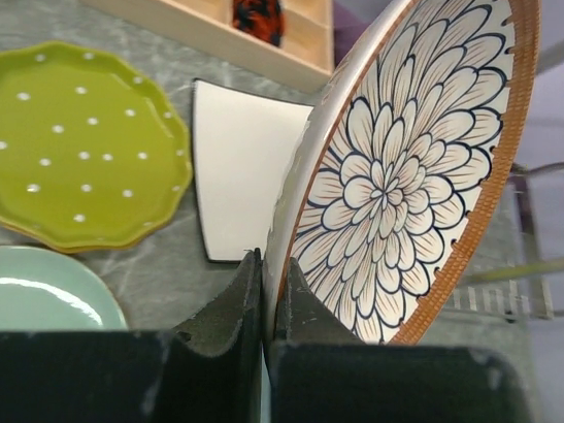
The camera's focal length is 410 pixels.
Compute the depth of pixel (52,179) in camera coordinates. Measure in millimeters. Just the number. 357
Determine whether pixel (25,101) is positioned at a distance of less than 200 mm from the camera. No.
Can you tell how far pixel (166,217) is from the camera, in millimeters? Just the number. 397
What distance separates pixel (114,207) from the camera, in millimeters? Just the number. 383
